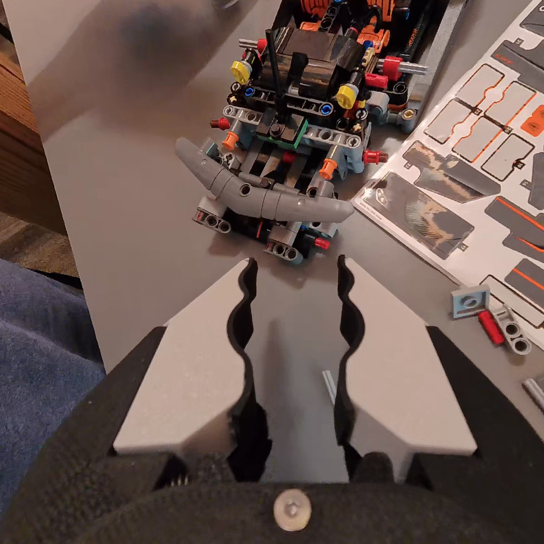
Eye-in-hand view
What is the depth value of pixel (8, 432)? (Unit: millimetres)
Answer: Around 163 mm
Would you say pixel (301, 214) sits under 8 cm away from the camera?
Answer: No
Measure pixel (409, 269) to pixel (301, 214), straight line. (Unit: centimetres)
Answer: Around 7 cm
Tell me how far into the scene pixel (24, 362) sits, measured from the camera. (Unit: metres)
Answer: Around 0.19 m
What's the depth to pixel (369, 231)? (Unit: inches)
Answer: Around 7 in
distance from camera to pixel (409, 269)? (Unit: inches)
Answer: Around 6 in
